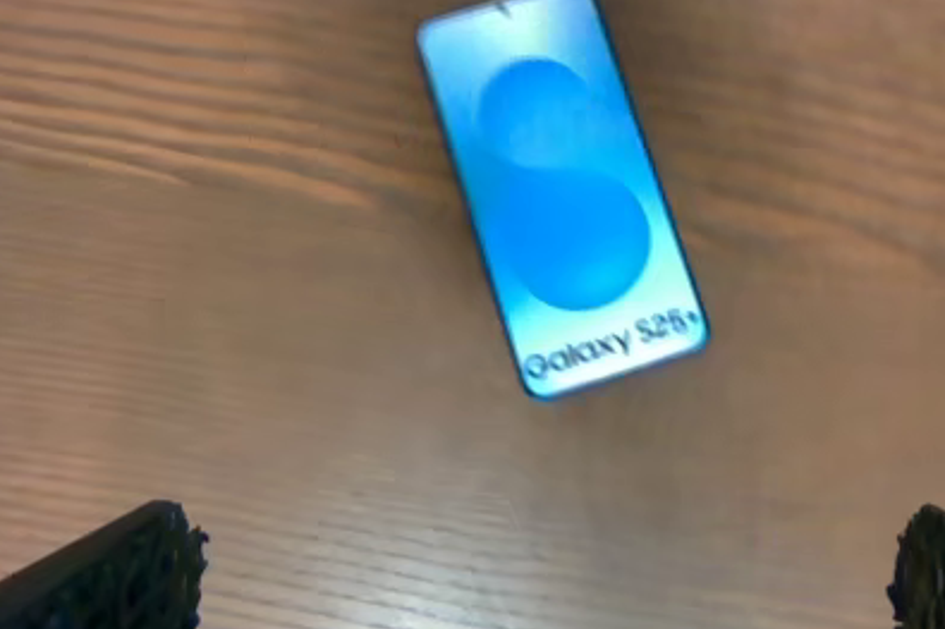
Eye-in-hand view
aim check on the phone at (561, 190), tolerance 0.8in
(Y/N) N.
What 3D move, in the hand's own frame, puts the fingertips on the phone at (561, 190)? 0.1in right; 1.2in down; 8.4in forward.
